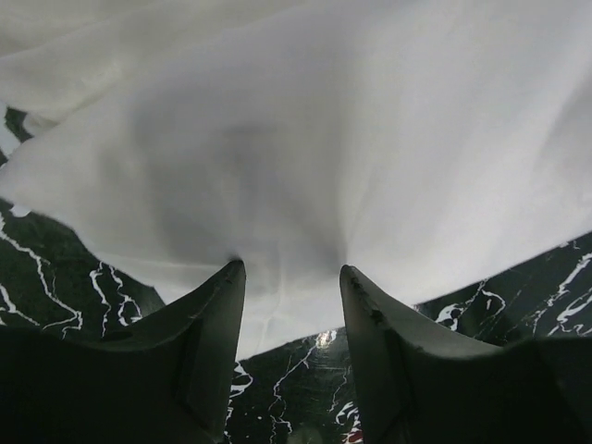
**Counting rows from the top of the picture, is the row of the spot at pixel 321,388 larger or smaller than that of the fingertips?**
Larger.

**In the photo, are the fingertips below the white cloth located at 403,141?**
Yes.

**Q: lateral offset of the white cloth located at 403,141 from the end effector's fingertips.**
Right: 3.8 cm.

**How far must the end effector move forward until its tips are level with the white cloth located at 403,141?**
2.1 cm.

